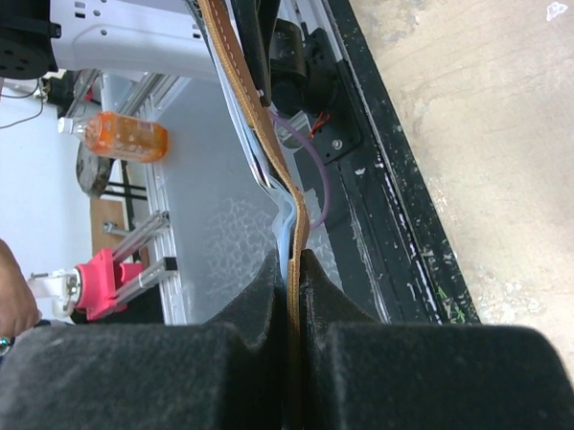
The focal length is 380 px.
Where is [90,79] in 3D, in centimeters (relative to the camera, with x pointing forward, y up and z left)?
(141.1, 51.0, 73.6)

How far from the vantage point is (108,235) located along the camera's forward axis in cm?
268.1

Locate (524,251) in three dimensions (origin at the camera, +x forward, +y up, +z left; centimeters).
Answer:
(35.3, -3.5, -22.8)

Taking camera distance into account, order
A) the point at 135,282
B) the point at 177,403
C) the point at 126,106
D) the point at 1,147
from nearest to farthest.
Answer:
the point at 177,403
the point at 135,282
the point at 126,106
the point at 1,147

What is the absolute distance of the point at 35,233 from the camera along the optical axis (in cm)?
242.4

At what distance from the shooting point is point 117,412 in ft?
0.100

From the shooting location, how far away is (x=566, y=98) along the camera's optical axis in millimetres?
337

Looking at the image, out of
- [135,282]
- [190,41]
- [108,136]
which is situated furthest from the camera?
[135,282]

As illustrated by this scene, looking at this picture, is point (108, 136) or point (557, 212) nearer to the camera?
point (557, 212)

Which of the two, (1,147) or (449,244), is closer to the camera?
(449,244)

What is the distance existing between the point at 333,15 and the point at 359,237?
0.328 m

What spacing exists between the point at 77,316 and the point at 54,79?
100.9 centimetres

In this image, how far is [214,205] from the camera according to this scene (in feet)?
2.339

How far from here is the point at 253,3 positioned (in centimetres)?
15.0

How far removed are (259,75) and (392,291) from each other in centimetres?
34.9

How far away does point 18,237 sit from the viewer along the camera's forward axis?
2357mm

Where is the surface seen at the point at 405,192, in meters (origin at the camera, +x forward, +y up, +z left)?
(0.446, 0.027, -0.142)

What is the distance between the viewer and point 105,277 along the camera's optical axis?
0.938 metres

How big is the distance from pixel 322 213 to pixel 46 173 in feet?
8.682

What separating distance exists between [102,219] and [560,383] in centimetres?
297.0

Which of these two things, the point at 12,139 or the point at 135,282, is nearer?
the point at 135,282

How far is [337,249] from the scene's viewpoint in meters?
0.502

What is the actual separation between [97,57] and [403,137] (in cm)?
34.2
